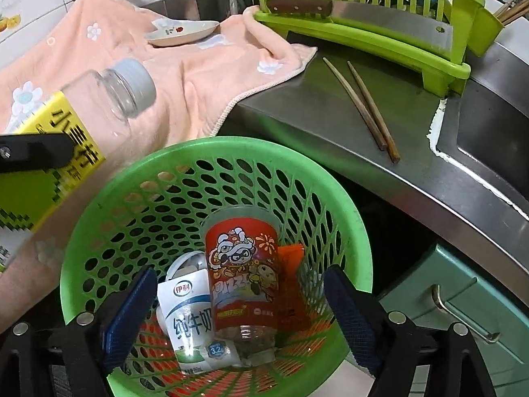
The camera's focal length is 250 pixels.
Set the gripper width for the red cartoon-print cup: how wide is it? Answer: 2.5 inches.
How far into the scene is the white milk pouch, counting from the camera? Answer: 9.6 inches.
Is the basket @ column 145, row 217 nearer the camera than the red cartoon-print cup, or is it the reverse? Answer: The red cartoon-print cup.
